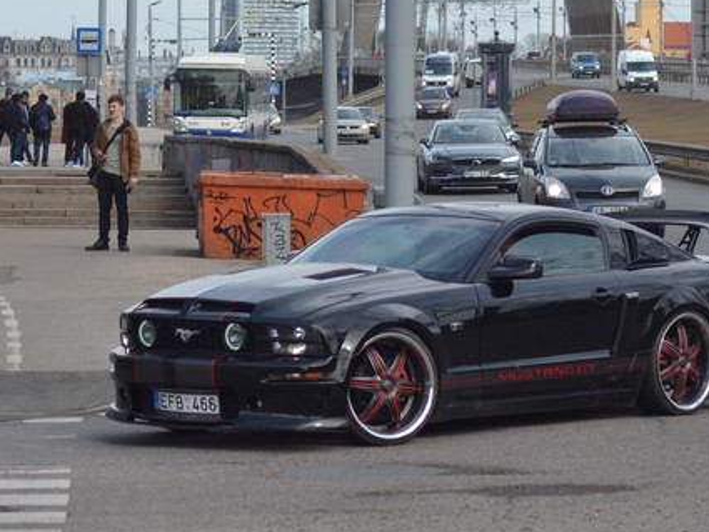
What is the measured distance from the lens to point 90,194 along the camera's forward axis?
3614cm

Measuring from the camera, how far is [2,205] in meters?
35.0

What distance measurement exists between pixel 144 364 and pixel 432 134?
30.1 meters

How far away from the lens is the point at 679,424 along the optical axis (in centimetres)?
1143

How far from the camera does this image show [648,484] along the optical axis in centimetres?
930

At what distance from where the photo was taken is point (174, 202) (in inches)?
1465

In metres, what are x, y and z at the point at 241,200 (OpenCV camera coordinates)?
(-1.37, -0.79, 23.70)

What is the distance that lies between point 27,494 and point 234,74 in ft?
159

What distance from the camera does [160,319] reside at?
1046cm

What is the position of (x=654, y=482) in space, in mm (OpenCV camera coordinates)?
(1440, 1040, 9350)

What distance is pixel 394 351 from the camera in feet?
34.2

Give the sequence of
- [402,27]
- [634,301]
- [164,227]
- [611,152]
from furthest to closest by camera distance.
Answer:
[164,227], [611,152], [402,27], [634,301]

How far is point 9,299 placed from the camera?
18291mm

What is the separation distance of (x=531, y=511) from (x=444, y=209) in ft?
11.5

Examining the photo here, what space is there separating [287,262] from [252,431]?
1.66 metres

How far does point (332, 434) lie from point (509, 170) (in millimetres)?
27837

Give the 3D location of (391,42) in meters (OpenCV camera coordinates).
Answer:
(0.31, -1.91, 16.73)

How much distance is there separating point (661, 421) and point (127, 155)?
1288 centimetres

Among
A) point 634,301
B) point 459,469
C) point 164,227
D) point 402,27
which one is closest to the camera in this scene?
point 459,469

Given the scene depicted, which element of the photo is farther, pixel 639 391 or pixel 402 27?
pixel 402 27

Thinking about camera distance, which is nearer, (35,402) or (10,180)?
(35,402)

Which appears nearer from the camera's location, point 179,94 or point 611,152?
point 611,152

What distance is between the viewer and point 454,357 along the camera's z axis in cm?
1058
